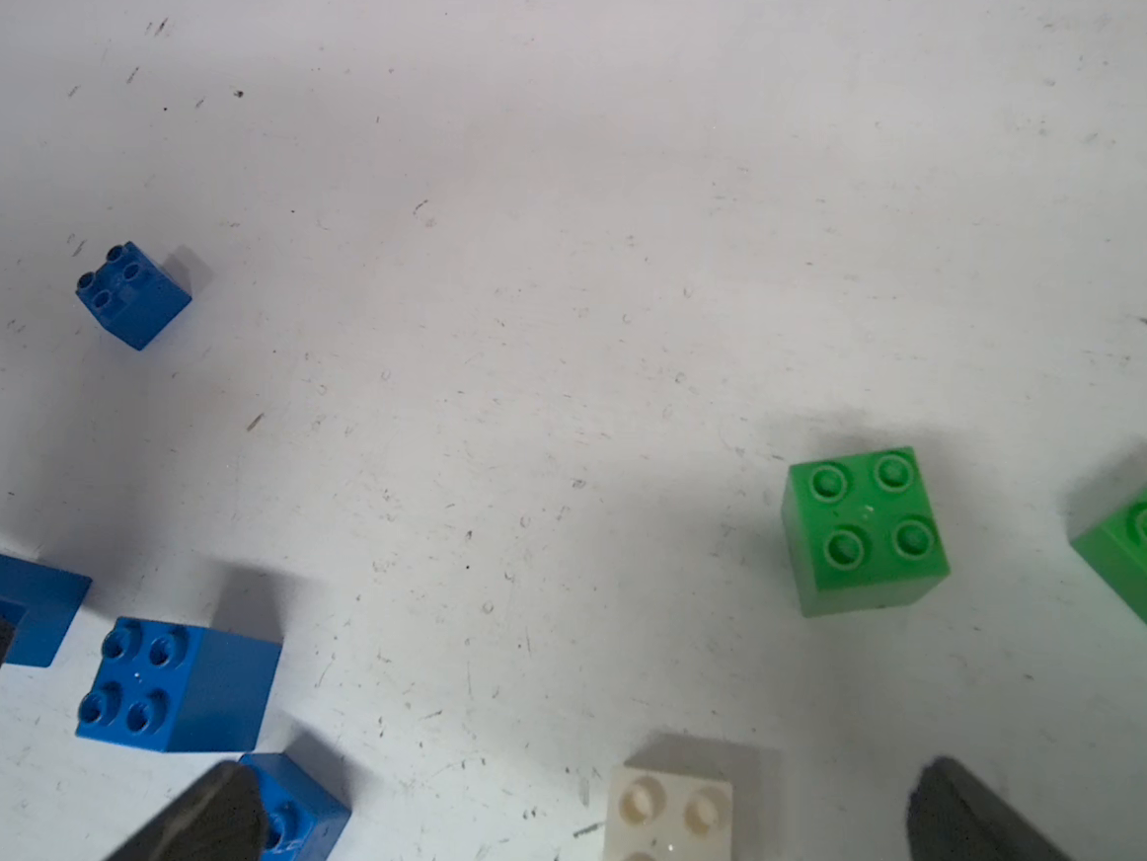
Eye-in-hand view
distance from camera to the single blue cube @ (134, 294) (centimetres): 28.4
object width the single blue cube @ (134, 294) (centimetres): 3.7
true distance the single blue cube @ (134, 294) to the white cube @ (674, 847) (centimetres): 28.7
